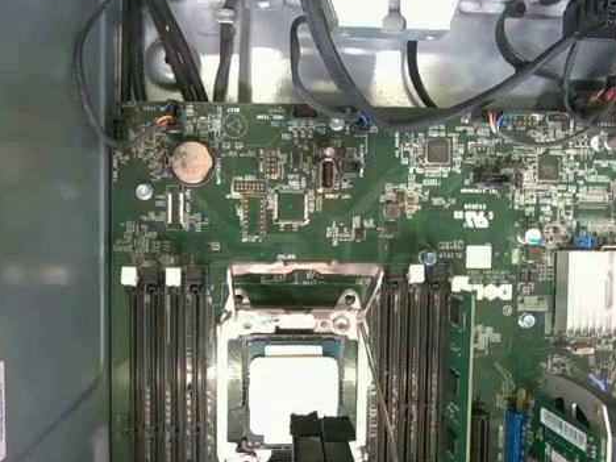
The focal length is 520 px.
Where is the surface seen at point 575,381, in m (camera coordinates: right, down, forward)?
(0.120, 0.067, 0.234)

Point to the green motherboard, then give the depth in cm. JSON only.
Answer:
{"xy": [306, 179], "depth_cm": 26.3}

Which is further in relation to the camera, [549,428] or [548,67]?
[548,67]

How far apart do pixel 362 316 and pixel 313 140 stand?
0.092 metres

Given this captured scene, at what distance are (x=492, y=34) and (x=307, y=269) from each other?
161 millimetres

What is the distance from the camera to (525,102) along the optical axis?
28.4 centimetres

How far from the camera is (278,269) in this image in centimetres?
26.0

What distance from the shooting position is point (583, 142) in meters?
0.274

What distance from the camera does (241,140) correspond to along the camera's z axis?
0.260 m

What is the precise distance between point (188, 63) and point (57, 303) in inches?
5.44

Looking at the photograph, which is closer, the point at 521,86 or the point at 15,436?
the point at 15,436

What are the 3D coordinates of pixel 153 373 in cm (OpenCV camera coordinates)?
(-7.7, 7.1, 25.6)

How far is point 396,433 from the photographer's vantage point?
26.9 cm

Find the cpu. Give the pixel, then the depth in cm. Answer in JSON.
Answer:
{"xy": [292, 396], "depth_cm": 25.6}

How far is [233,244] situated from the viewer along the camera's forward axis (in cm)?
26.1

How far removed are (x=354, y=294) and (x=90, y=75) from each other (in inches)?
6.37

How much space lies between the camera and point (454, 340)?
25.3 centimetres

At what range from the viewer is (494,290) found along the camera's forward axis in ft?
0.894

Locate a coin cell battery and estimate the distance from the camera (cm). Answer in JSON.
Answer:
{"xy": [190, 157], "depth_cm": 25.2}

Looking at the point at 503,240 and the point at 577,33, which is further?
the point at 503,240

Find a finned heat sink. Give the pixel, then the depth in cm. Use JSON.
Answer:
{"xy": [606, 291], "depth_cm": 26.6}
